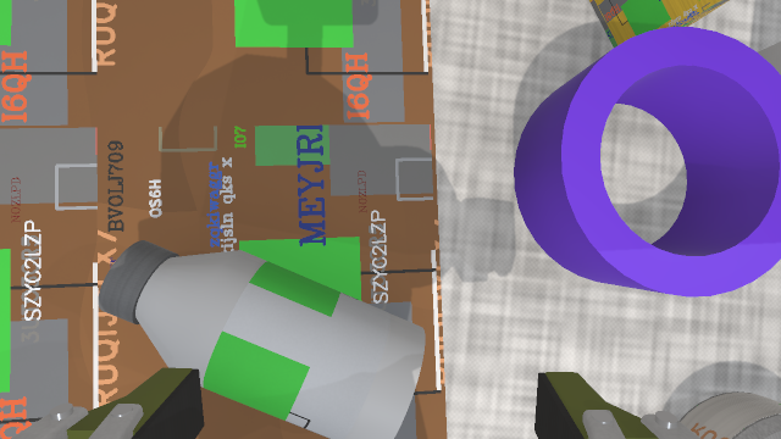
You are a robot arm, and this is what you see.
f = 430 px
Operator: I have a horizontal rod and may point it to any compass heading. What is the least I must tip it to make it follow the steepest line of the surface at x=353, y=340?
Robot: 35 deg.
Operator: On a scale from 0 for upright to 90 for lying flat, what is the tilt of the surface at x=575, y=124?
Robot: 90 deg.
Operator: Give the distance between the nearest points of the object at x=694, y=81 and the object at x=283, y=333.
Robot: 7.0cm.
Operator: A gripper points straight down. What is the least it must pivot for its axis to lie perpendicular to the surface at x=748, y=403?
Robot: 90 deg.
